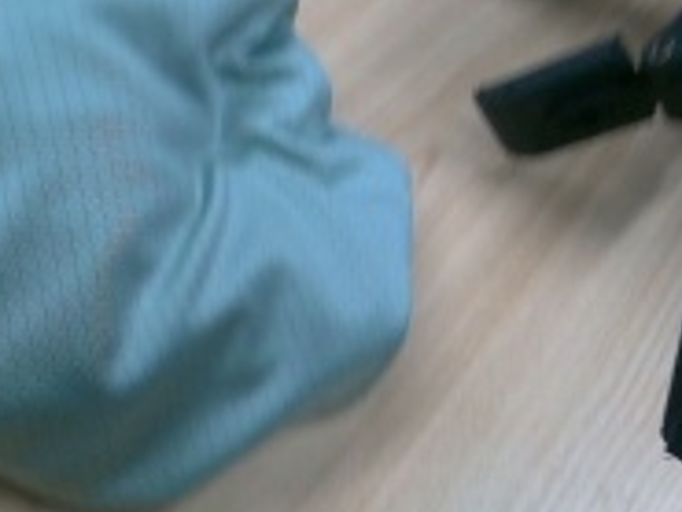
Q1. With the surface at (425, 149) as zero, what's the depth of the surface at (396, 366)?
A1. About -0.047 metres.

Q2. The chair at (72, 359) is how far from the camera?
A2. Not in view.

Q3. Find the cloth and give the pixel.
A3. (27, 149)

